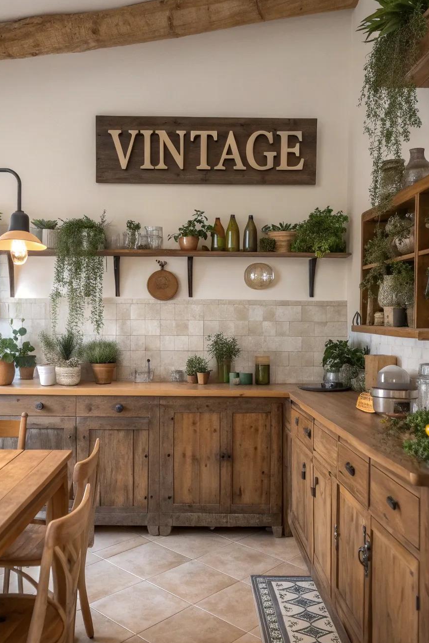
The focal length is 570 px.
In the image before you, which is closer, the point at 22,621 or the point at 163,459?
the point at 22,621

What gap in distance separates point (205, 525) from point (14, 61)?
392 centimetres

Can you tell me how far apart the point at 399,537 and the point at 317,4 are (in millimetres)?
3868

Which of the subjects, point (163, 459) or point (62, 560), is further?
point (163, 459)

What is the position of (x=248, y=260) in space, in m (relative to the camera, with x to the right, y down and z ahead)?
(0.28, -0.50, 4.65)

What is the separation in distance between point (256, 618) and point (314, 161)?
334 centimetres

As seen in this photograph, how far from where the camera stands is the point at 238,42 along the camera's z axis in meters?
4.59

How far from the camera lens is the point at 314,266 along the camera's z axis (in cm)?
459

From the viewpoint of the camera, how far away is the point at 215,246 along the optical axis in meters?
4.46

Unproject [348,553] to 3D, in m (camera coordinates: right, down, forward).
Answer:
(0.61, 1.05, 2.60)

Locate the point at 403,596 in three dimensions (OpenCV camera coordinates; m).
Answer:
(0.64, 0.93, 1.94)

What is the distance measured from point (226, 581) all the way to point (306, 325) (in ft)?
6.86

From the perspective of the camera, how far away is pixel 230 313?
4628 mm

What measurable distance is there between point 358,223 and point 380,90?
141 centimetres

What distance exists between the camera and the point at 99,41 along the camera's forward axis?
418cm

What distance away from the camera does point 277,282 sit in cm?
466

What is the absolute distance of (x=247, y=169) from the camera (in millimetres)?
4610

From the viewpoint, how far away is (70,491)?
3.70 metres

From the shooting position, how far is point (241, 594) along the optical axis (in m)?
3.19

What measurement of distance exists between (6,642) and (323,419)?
176cm

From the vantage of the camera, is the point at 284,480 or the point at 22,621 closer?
the point at 22,621
